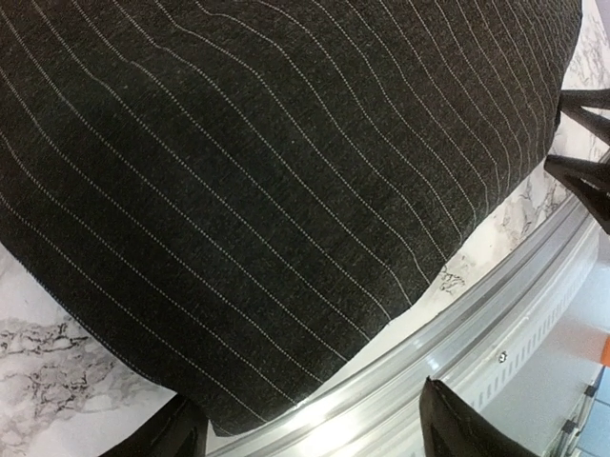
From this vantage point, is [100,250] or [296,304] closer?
[100,250]

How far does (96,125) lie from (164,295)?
0.055 metres

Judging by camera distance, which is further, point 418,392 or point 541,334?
point 541,334

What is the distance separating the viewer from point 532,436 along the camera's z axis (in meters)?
0.318

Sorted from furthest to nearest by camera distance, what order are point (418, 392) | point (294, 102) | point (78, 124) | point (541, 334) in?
point (541, 334), point (418, 392), point (294, 102), point (78, 124)

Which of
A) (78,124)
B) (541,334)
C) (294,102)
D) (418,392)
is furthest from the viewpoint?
(541,334)

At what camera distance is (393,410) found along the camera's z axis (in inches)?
6.51

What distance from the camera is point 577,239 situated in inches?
10.41

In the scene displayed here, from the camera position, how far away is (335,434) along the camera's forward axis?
149 mm

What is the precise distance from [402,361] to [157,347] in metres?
0.125

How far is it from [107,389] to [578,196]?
0.940 ft

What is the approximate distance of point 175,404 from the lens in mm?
75

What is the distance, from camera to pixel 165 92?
81 mm

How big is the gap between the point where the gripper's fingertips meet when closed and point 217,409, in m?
0.037

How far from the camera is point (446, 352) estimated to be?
17.7cm

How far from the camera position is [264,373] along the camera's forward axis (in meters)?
0.106

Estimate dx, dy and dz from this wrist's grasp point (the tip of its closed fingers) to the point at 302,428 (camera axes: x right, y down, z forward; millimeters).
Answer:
(-5, 42, 46)

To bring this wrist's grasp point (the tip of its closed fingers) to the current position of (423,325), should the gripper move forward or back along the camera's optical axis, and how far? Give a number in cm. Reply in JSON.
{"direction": "forward", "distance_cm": 7.1}

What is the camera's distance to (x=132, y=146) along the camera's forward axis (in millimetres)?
81

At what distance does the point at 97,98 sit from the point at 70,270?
52 mm

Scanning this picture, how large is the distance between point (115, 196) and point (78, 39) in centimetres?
5.7

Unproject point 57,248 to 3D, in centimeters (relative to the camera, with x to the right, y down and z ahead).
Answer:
(-7.5, 0.4, 7.5)

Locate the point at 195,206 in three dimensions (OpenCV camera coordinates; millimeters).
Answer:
(-34, -9, 91)

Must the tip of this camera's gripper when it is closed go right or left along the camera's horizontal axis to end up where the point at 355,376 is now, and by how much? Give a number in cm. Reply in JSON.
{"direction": "right", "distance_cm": 2.1}

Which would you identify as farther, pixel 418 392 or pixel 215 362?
pixel 418 392

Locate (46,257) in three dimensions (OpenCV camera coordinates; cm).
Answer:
(-7.9, 0.7, 7.4)
